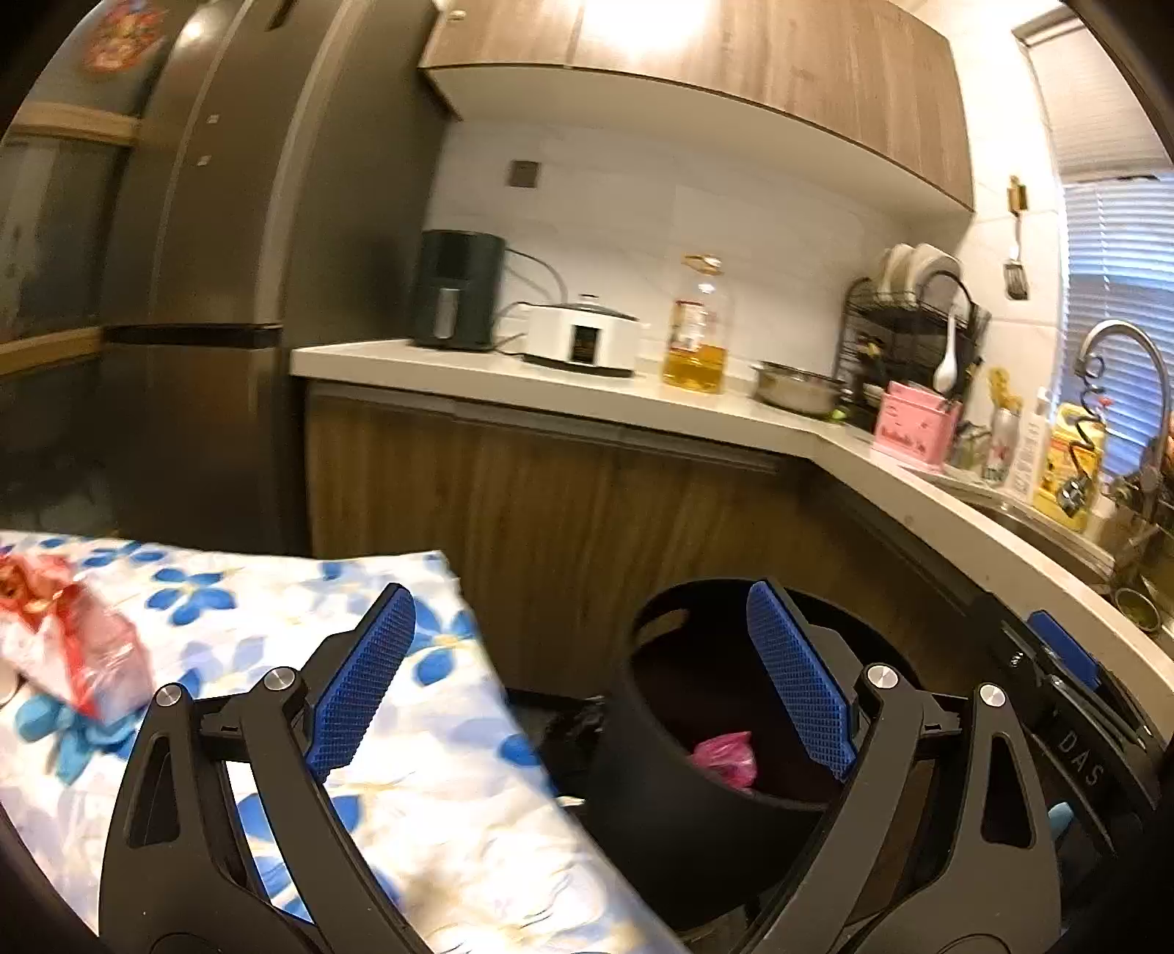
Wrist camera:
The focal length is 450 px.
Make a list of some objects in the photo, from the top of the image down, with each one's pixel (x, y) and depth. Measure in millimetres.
white plate: [925, 260], 767 mm
black air fryer: [458, 278], 974 mm
white plate: [888, 279], 907 mm
white rice cooker: [587, 335], 924 mm
black dish rack: [901, 337], 1115 mm
cooking oil bottle: [695, 357], 1024 mm
metal pot: [786, 387], 1039 mm
pink utensil holder: [915, 425], 632 mm
black trash bin: [701, 622], 345 mm
pink plastic bag: [731, 756], 346 mm

